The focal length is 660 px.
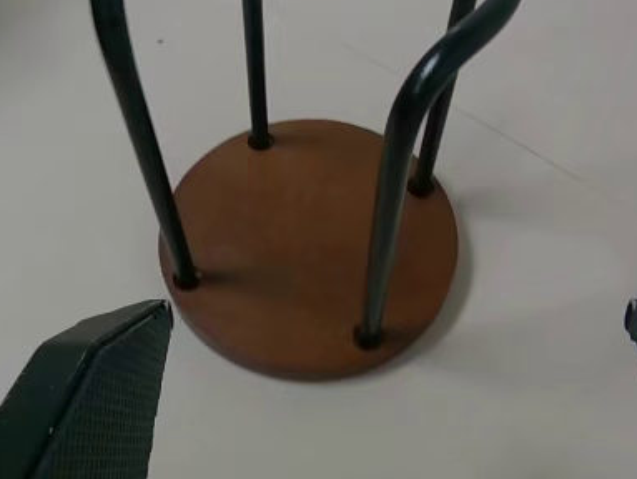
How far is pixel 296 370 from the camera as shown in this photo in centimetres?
20.5

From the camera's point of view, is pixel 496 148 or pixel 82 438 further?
pixel 496 148

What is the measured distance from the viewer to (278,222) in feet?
0.769

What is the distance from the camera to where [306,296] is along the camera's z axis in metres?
0.219

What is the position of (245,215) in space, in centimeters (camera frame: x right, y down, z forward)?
(-2.6, -0.9, 23.6)

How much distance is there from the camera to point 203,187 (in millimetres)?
242

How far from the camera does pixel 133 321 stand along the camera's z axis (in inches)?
3.56

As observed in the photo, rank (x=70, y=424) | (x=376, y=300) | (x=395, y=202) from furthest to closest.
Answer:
(x=376, y=300) → (x=395, y=202) → (x=70, y=424)

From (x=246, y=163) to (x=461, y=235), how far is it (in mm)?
84

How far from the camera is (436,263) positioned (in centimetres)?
22.5

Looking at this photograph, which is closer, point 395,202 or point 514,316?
point 395,202

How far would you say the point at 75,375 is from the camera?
7.2 cm

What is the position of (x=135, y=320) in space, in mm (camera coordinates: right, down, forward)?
(-25, 11, 91)

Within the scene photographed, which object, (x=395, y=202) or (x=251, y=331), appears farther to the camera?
(x=251, y=331)

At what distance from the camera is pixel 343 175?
246 millimetres

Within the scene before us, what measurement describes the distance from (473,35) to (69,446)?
3.57 inches

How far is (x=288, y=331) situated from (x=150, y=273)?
0.057 meters

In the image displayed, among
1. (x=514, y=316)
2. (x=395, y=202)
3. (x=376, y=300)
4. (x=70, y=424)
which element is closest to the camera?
(x=70, y=424)

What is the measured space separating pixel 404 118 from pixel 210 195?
131 mm

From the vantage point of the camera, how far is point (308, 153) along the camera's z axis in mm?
251

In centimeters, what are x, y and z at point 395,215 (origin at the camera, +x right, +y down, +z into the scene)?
(1.7, -0.5, 14.5)

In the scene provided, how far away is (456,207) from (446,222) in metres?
0.015

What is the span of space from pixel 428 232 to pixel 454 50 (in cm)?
12.2
